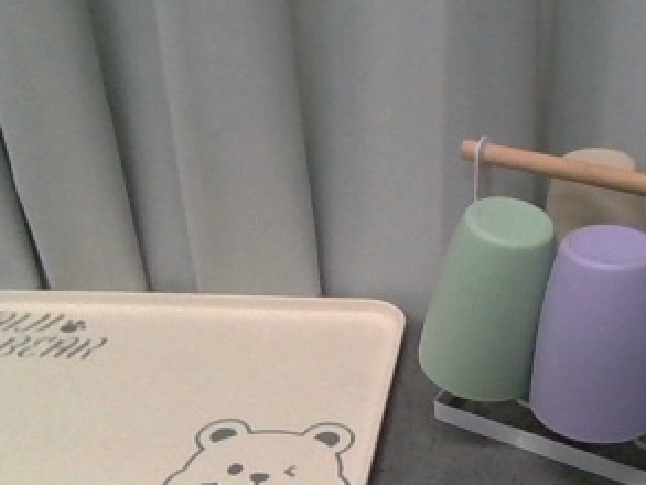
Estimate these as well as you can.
In the comparison between the spot at pixel x=256, y=5 and the spot at pixel x=483, y=219, the closer to the camera is the spot at pixel x=483, y=219.
Comparing the spot at pixel x=616, y=311 and the spot at pixel x=234, y=380, the more distant object is the spot at pixel x=234, y=380.
From the lens, the spot at pixel x=100, y=56 is about 0.694 metres away.
Measured from the camera, the spot at pixel x=54, y=124 is 0.689 metres away.
From where the picture was taken, the spot at pixel x=371, y=292 is about 0.731 metres away.
The real-world distance between the spot at pixel x=100, y=56 and the spot at pixel x=234, y=380 is approximately 0.258 metres.
